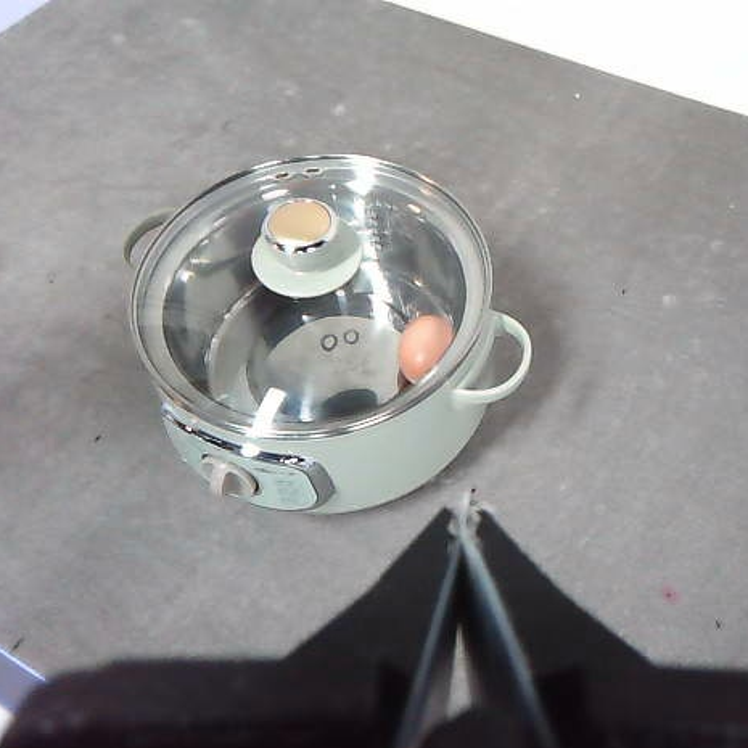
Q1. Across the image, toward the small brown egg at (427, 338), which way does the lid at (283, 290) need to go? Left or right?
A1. Right

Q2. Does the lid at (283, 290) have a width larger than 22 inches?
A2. No

